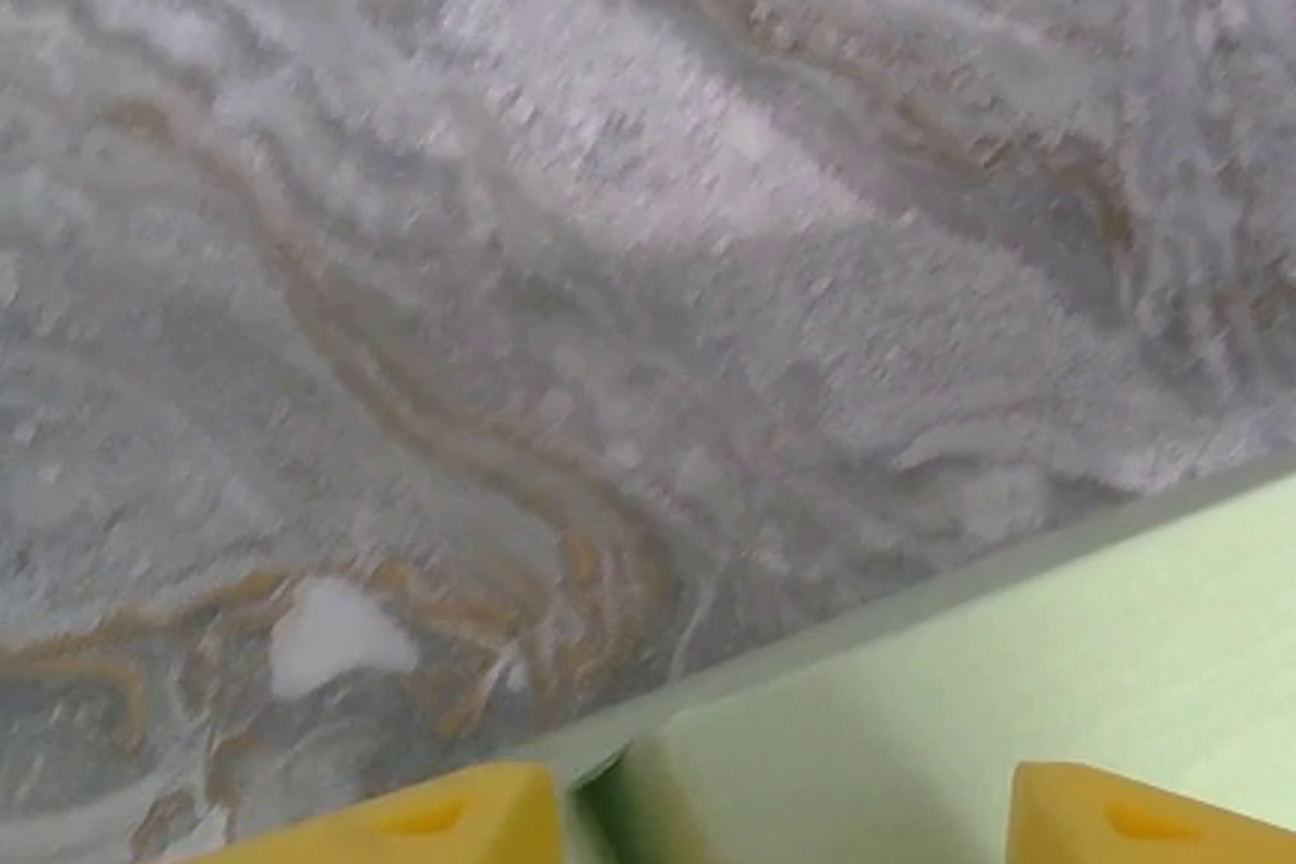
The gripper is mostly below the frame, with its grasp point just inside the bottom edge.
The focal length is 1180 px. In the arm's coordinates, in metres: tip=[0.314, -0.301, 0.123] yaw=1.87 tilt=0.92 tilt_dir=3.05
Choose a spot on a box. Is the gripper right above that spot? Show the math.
Box: pixel (1201, 625)
Going straight down, the gripper lands at: (740, 830)
Gap right in the image ≈ 0.049 m
Gap up in the image ≈ 0.020 m
Image right, in the arm's axes = (cos(yaw), sin(yaw)) = (cos(1.87), sin(1.87)) = (-0.295, 0.956)
Image up, in the arm's axes = (-sin(yaw), cos(yaw)) = (-0.956, -0.295)
Move = gap right × image right + gap up × image up = 0.049 × (-0.295, 0.956) + 0.020 × (-0.956, -0.295) = (-0.034, 0.041) m
Target = tip + move = (0.314, -0.301) + (-0.034, 0.041) = (0.280, -0.260) m
Length of the move = √((-0.034)² + 0.041²) = 0.053 m
Lined up (within 0.02 m)? 0.053 ≥ 0.02, so no
